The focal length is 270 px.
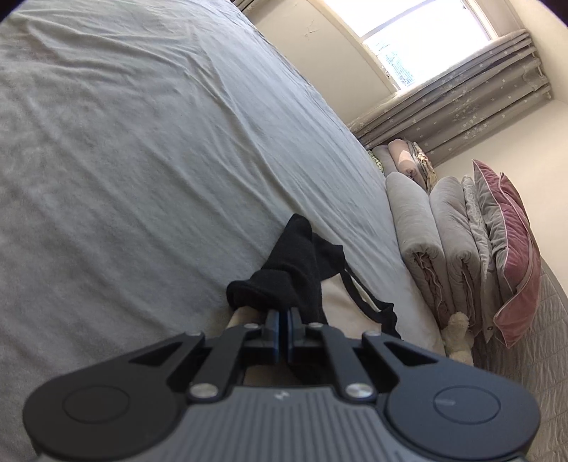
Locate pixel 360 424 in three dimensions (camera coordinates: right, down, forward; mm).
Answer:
(18, 39, 48)

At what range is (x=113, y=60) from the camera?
7.53 inches

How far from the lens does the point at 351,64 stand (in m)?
1.809

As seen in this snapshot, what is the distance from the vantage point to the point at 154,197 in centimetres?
18.2

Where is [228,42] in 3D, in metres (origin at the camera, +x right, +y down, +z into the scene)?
(-0.138, -0.536, 0.521)

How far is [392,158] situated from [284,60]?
127.1 centimetres

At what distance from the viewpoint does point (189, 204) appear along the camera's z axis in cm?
20.9

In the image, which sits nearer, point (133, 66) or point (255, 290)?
point (255, 290)

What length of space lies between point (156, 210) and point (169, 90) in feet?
0.590

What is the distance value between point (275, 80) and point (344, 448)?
806mm

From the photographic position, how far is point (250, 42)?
70.3 centimetres

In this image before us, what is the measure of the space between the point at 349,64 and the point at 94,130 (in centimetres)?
234.8

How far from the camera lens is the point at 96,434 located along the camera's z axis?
3.7cm

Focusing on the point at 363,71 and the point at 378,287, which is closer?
the point at 378,287

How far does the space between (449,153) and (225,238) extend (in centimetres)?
263.8

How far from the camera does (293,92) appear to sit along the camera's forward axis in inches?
28.86

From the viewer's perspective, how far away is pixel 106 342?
113 mm

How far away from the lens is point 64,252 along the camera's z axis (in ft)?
0.365

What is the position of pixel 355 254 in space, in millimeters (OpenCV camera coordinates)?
(126, 8, 444)

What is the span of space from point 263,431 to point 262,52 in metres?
1.024

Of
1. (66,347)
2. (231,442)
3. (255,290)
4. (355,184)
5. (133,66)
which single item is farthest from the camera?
(355,184)

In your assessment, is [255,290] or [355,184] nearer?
[255,290]

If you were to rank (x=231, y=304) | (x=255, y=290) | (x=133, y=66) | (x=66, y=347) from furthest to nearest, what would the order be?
1. (x=133, y=66)
2. (x=231, y=304)
3. (x=255, y=290)
4. (x=66, y=347)
